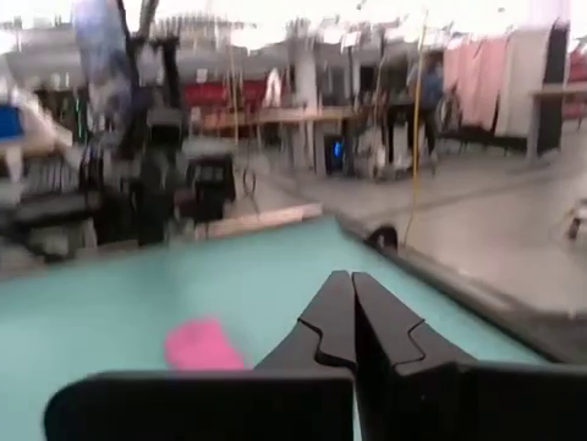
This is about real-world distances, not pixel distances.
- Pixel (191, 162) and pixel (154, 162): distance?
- The straight-line distance between pixel (191, 162) and pixel (154, 162) is 5.3 cm.
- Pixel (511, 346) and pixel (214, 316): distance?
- The straight-line distance between pixel (511, 346) and pixel (214, 316) is 36.3 cm.
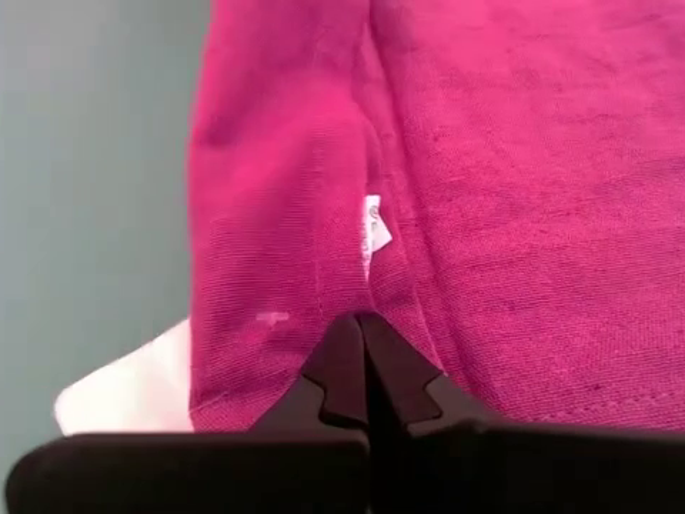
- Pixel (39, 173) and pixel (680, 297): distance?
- The straight-line distance between pixel (39, 173) and pixel (680, 297) is 18.9 cm.
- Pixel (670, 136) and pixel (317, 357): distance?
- The straight-line distance between pixel (670, 136) and pixel (317, 357) is 13.1 cm.
